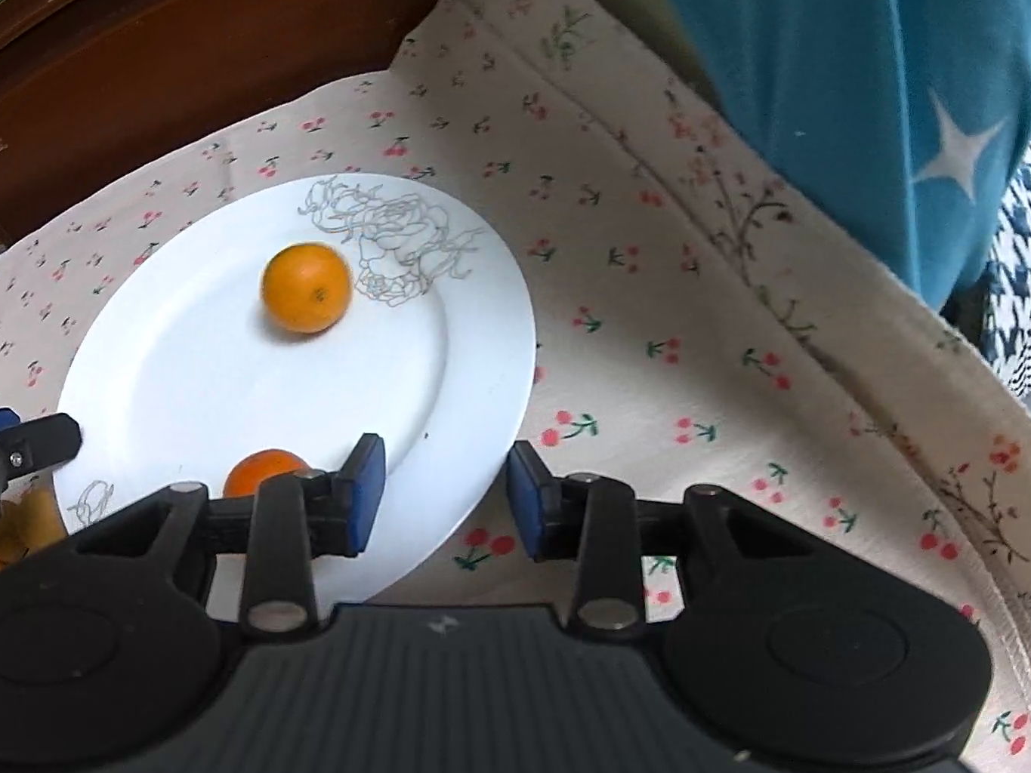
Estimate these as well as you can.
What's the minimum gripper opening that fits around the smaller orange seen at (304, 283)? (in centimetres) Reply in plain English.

The breadth of the smaller orange seen at (304, 283) is about 3.4 cm.

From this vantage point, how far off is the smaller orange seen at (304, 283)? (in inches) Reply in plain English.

The distance from the camera to the smaller orange seen at (304, 283) is 7.9 in.

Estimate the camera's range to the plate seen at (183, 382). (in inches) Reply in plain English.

The camera sees the plate seen at (183, 382) at a depth of 7.7 in.

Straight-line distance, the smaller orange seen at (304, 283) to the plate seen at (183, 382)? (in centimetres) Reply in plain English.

The 3D distance between the smaller orange seen at (304, 283) and the plate seen at (183, 382) comes to 6.1 cm.

